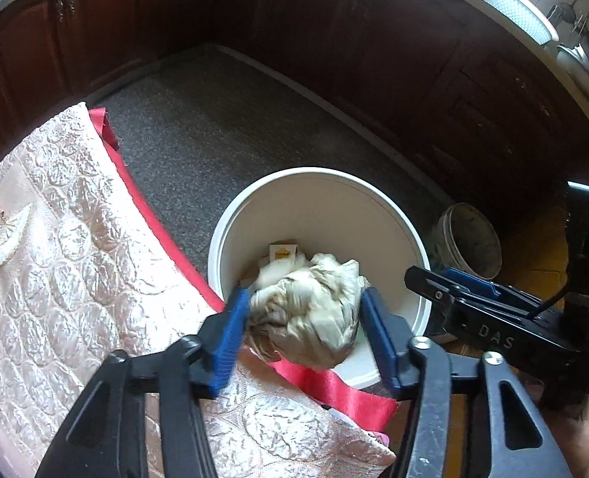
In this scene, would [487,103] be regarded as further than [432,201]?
No

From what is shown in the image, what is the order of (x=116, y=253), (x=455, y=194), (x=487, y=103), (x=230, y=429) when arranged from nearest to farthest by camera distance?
(x=230, y=429), (x=116, y=253), (x=487, y=103), (x=455, y=194)

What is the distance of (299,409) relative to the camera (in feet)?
0.329

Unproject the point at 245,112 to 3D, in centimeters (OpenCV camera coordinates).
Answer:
(-21.6, -54.6, 100.7)

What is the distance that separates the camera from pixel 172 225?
730 mm

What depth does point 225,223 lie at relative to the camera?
0.863ft

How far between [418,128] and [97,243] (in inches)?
41.30

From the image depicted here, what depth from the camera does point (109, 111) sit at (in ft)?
2.825

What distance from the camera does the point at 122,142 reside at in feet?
2.658

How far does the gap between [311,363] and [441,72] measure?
957mm

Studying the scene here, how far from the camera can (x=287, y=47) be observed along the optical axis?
0.948 meters

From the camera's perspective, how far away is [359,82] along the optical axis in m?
0.886

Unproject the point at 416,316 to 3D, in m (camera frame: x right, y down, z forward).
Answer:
(0.153, 0.100, 0.289)

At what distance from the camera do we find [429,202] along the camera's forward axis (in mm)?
994

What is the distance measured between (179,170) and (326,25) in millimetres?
807

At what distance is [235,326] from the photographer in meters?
0.096

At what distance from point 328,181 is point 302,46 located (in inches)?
37.72

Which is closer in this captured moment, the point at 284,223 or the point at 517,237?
the point at 284,223

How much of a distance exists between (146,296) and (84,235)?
78mm

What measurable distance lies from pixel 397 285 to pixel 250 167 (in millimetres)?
701

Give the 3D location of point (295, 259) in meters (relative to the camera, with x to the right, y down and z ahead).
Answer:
(0.001, 0.036, 0.453)

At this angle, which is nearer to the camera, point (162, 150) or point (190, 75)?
point (162, 150)

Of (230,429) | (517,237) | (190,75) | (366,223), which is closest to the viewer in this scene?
(230,429)
